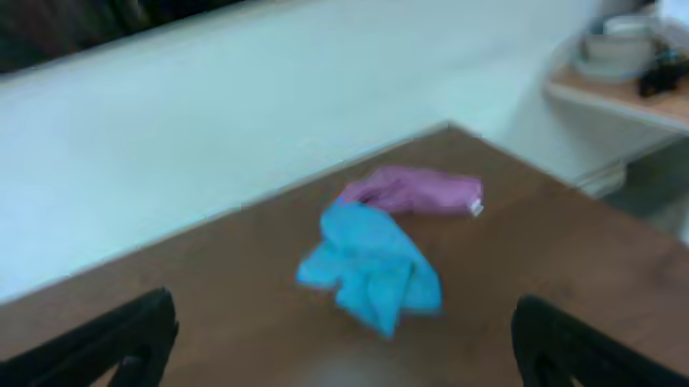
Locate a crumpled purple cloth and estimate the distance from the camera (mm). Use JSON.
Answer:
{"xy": [415, 189], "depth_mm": 640}

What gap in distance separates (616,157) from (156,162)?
1.54m

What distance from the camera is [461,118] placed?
0.92m

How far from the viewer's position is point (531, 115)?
1.00 m

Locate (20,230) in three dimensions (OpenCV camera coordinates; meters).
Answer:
(-0.653, 0.080, 0.706)

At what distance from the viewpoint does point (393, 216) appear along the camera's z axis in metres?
0.66

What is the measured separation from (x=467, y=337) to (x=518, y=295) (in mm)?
96

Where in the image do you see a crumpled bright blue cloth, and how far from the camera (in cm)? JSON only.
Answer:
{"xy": [373, 263], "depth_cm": 54.5}

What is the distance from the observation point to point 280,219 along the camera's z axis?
2.394 ft

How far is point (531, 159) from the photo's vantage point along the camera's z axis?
1.09 metres

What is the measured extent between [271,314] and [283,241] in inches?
6.45

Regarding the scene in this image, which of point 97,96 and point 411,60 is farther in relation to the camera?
point 411,60

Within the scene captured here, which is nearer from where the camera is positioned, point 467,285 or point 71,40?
point 467,285

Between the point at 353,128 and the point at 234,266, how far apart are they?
41.0cm

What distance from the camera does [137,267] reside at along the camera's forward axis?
71.4 cm

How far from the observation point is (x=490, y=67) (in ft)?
2.87

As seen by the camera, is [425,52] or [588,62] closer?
[425,52]

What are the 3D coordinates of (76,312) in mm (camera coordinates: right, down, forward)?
(-493, 226, 645)

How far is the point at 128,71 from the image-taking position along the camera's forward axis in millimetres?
639
